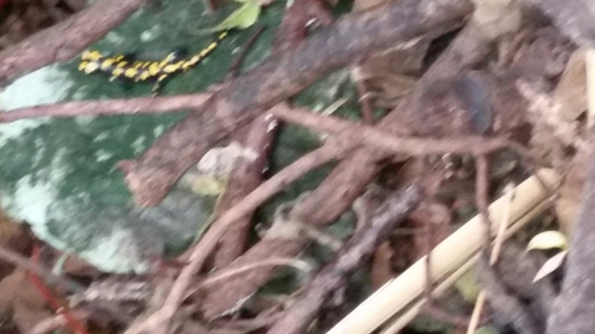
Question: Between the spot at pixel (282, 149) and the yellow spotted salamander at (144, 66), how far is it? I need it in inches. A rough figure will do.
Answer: The yellow spotted salamander at (144, 66) and the spot at pixel (282, 149) sit about 7in from each other.

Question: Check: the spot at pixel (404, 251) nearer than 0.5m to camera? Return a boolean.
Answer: false

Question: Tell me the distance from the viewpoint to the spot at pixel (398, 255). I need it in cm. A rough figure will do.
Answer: The spot at pixel (398, 255) sits 86cm from the camera.

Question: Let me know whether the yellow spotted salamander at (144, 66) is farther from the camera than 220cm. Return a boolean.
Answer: false

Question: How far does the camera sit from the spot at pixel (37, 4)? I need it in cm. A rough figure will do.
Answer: Relative to the camera, the spot at pixel (37, 4) sits at a depth of 113cm.

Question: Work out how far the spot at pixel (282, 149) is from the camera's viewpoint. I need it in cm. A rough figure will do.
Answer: The estimated depth of the spot at pixel (282, 149) from the camera is 90cm.

